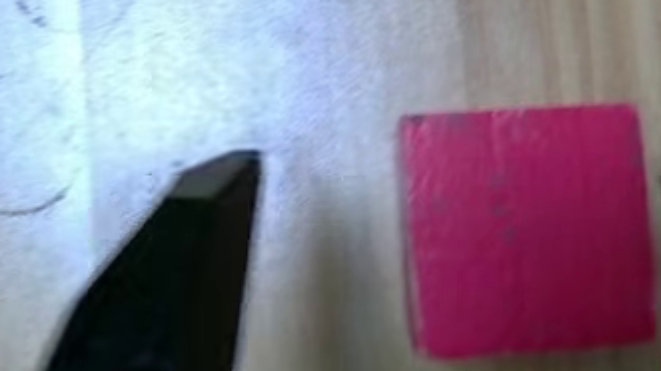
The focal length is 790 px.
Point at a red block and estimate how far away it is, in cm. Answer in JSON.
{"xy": [530, 224], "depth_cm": 12.3}
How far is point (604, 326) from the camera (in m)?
0.12
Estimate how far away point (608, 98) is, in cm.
16.8
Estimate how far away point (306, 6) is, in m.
0.17
